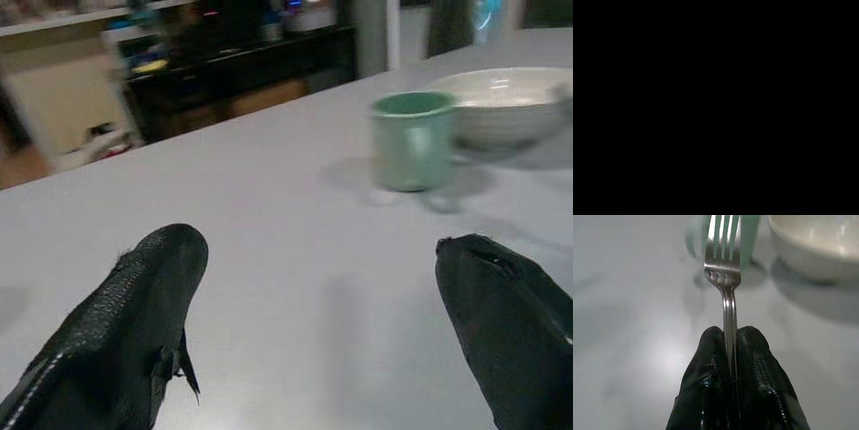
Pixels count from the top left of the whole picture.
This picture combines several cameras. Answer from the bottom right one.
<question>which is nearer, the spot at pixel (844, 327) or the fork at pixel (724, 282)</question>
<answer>fork at pixel (724, 282)</answer>
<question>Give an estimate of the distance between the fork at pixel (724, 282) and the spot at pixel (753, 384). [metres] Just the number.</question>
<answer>0.072</answer>
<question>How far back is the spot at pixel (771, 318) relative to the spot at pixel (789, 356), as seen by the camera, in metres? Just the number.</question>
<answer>0.033</answer>
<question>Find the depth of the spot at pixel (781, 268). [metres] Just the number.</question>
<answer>0.272</answer>
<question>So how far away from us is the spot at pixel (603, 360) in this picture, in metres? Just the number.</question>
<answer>0.164</answer>
